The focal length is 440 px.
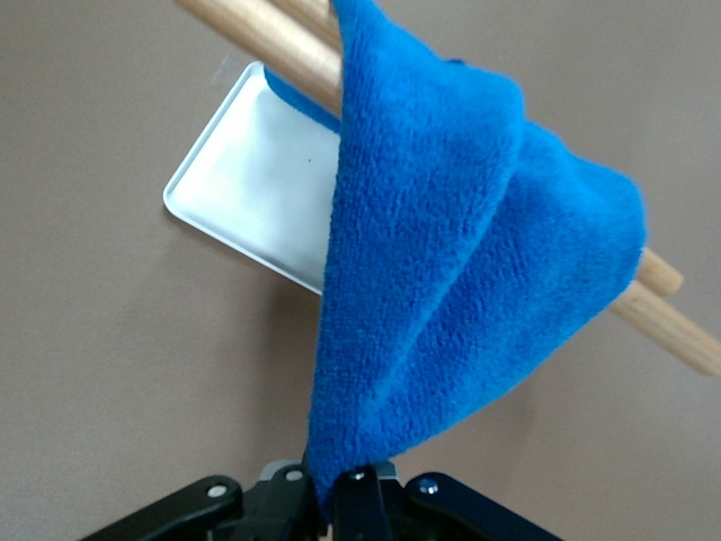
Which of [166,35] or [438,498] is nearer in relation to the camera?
[438,498]

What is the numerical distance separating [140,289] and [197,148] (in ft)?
0.27

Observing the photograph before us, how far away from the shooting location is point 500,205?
0.13 meters

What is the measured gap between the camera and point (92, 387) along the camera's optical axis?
0.21 metres

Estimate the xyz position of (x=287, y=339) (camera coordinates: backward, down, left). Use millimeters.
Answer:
(-242, 36, 42)

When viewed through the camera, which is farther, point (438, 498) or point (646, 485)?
point (646, 485)

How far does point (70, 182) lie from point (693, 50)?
517mm

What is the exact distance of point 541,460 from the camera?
287mm

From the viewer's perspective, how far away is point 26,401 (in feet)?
0.65

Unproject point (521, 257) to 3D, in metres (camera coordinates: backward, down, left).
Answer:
(-0.129, -0.005, -0.046)

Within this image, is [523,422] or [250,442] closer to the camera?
[250,442]

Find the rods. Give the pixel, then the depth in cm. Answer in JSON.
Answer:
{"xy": [667, 322], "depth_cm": 16.7}

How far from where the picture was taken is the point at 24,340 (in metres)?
0.20

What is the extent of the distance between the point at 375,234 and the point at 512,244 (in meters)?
0.04

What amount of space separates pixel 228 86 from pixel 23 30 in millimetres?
100

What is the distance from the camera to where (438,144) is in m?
0.12

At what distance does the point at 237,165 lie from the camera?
0.24 metres

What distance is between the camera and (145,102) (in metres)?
0.23
